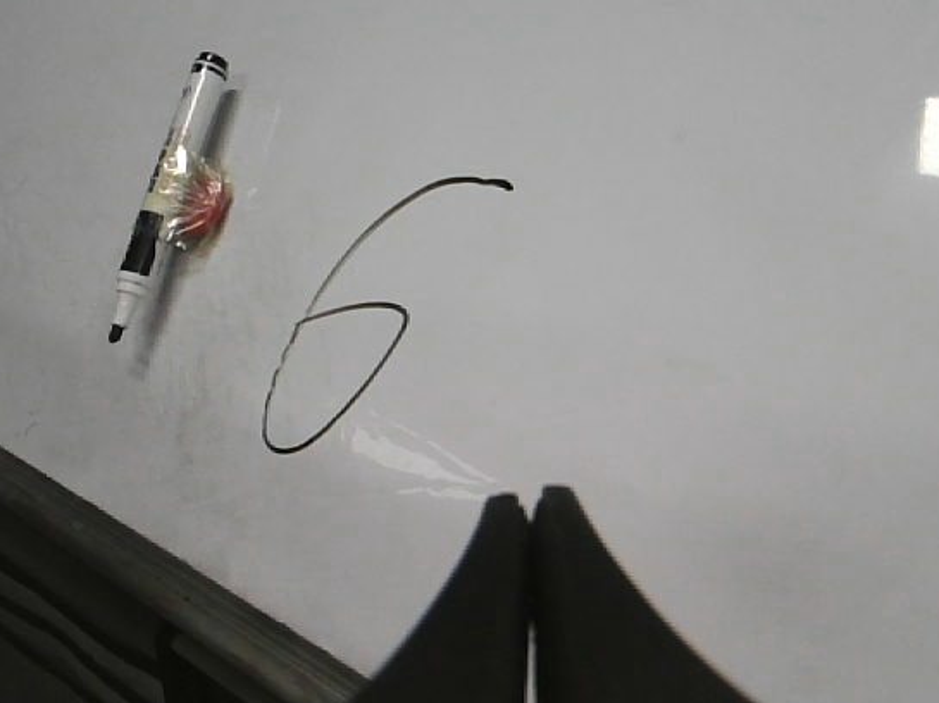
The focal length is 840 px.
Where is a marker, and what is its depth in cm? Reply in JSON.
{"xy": [197, 111], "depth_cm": 39.1}
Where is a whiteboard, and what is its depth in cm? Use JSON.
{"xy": [783, 345], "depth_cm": 24.9}
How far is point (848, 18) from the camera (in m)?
0.274
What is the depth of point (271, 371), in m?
0.347
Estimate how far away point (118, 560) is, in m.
0.350
